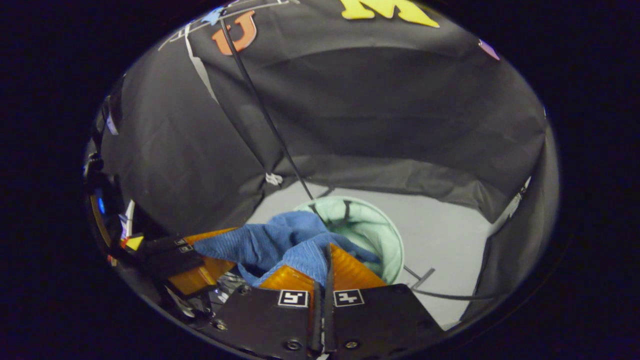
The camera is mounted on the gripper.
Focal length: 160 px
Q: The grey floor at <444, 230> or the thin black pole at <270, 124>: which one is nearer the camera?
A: Looks like the thin black pole.
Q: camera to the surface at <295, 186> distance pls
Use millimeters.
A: It's roughly 1111 mm from the lens.
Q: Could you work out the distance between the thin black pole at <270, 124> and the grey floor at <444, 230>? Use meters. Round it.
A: ~1.05 m
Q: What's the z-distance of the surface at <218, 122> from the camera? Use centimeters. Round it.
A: Approximately 75 cm.
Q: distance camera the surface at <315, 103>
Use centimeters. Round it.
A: About 61 cm.
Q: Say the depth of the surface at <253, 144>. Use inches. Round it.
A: Roughly 37 in.
